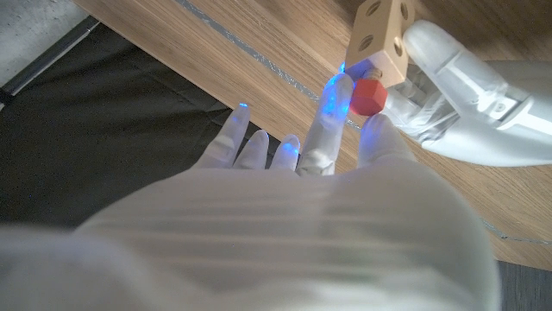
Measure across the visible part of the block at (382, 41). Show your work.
Physical size: about 4.0 cm
Edges: (350, 36), (402, 44)
Size in the image = sqrt((402 - 350)^2 + (44 - 36)^2) = 53 px
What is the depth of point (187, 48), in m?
0.435
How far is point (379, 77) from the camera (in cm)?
13.0
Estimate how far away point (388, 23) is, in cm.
12.4
